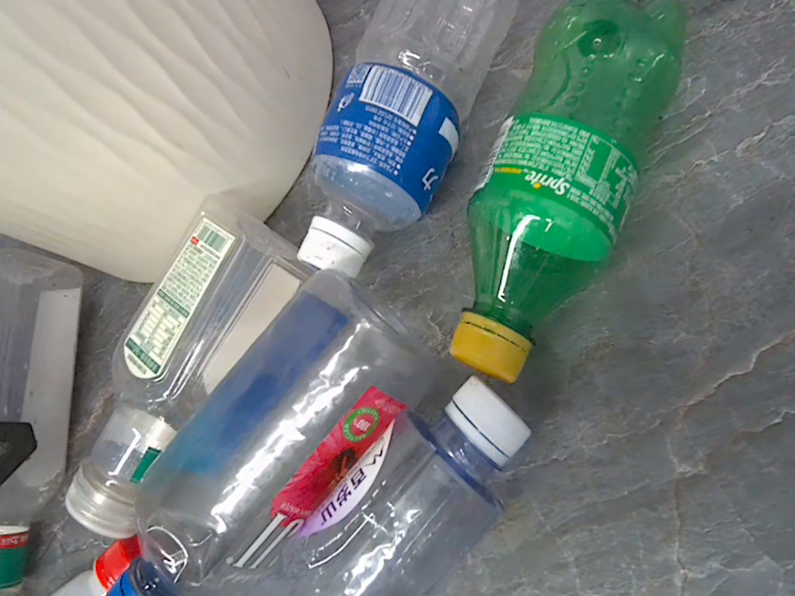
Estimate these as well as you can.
camera-frame move from the green plastic bottle seen at (550, 204) to the yellow cap seen at (494, 348): 0.8 inches to the left, 2.0 inches down and 0.3 inches forward
Left/right direction to push the green plastic bottle seen at (550, 204) to the blue-labelled bottle seen at (387, 141): left.
In image terms, the vertical direction the blue-labelled bottle seen at (387, 141) must move to reach the yellow cap seen at (494, 348) is down.
